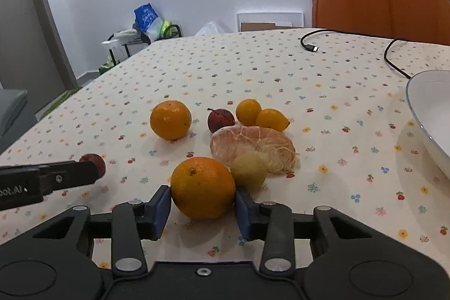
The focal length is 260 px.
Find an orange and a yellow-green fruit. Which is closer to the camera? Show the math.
Orange: at (203, 187), depth ≈ 12.9 cm
Yellow-green fruit: at (248, 169), depth ≈ 16.7 cm
Compare the depths: 12.9 < 16.7
Closer: orange
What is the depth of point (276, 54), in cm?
36.9
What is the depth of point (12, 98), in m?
1.201
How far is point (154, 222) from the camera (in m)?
0.097
